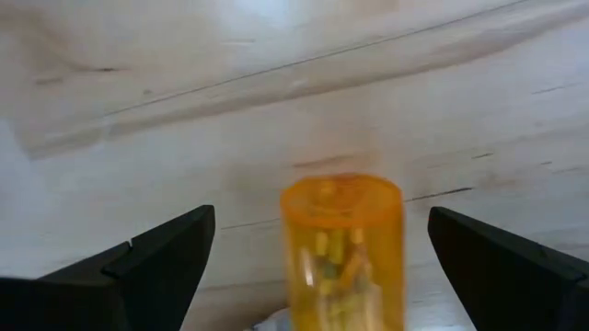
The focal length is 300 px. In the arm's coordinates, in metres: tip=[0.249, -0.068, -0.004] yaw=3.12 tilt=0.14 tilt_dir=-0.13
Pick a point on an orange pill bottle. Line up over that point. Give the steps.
Orange pill bottle: pixel (342, 247)
Where the gripper would land: (324, 217)
Offset right in the picture ≈ 0.007 m
Offset up in the picture ≈ -0.011 m
Picture right, in the arm's axes = (cos(yaw), sin(yaw)) = (cos(3.12), sin(3.12)) = (-1.000, 0.022)
Picture up, in the arm's axes = (-sin(yaw), cos(yaw)) = (-0.022, -1.000)
Move = offset right · picture right + offset up · picture up = 0.007 · (-1.000, 0.022) + (-0.011) · (-0.022, -1.000) = (-0.007, 0.011) m
Target = tip + move = (0.249, -0.068) + (-0.007, 0.011) = (0.242, -0.057) m
Distance to move = √((-0.007)² + 0.011²) = 0.013 m
Lined up to begin with (within 0.02 m)? 0.013 < 0.02, so yes
